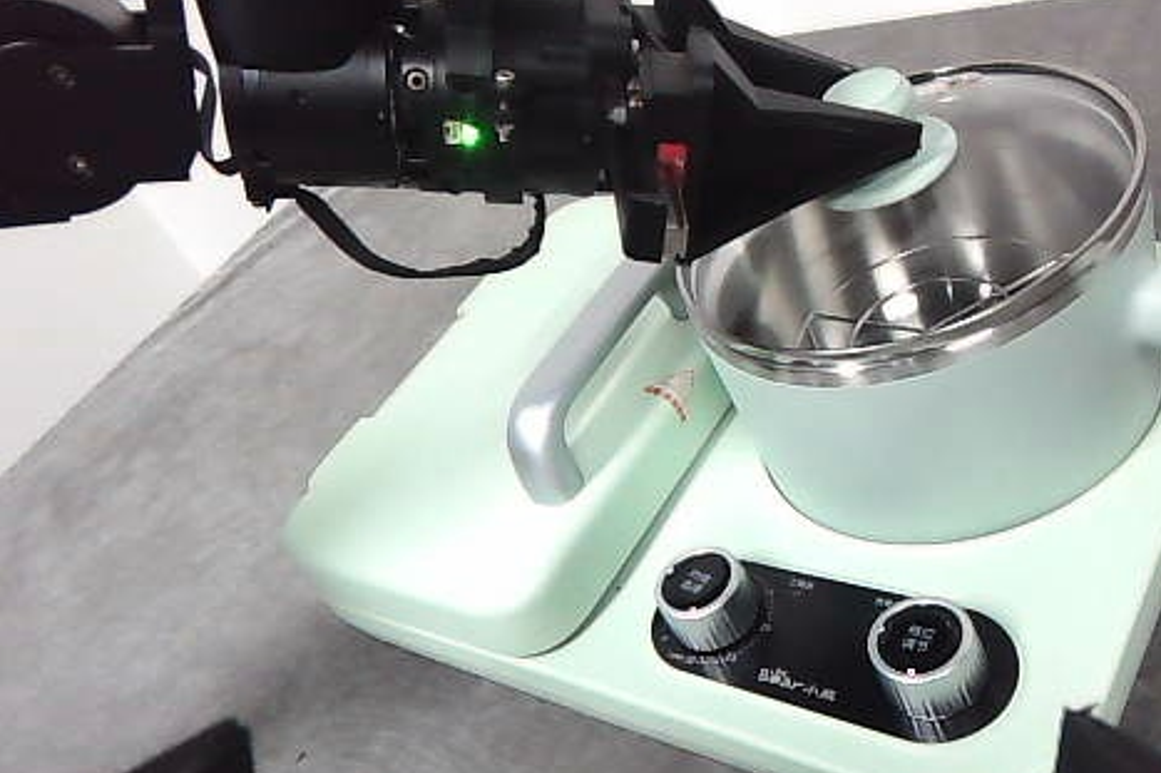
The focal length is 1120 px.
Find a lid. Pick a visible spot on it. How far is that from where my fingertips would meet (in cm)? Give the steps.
Where the fingertips would meet: pixel (663, 752), depth ~ 12.3 cm
Lid: pixel (836, 294), depth ~ 43.8 cm
Ahead = object depth - fingertip depth = 43.8 - 12.3 = 31.5 cm
Right of the fingertips ~ 7.0 cm
Down from the fingertips ~ -10.4 cm
Straight-line distance = sqrt(ahead**2 + right**2 + down**2) = sqrt(31.5**2 + 7.0**2 + (-10.4)**2) = 33.9 cm
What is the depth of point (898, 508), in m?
0.38
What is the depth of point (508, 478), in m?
0.45
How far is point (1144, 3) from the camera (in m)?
0.68
